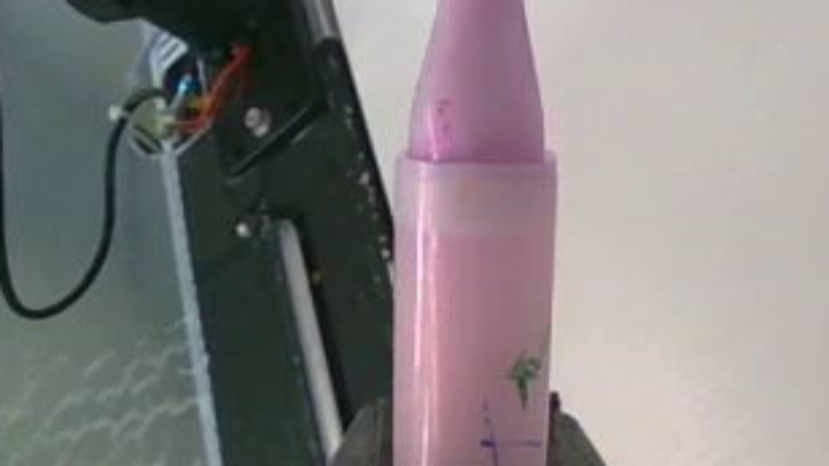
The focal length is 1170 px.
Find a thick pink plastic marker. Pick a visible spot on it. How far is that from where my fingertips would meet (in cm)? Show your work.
Where the fingertips would meet: pixel (473, 433), depth ≈ 14.9 cm
Thick pink plastic marker: pixel (472, 168), depth ≈ 9.9 cm
Forward = object depth - fingertip depth = 9.9 - 14.9 = -5.0 cm
Right of the fingertips ≈ 0.0 cm
Down from the fingertips ≈ -2.8 cm
Straight-line distance = √(forward² + right² + down²) = √((-5.0)² + 0.0² + (-2.8)²) = 5.7 cm
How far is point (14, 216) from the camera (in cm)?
73.2
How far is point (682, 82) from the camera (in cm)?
43.9
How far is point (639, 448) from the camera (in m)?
0.41
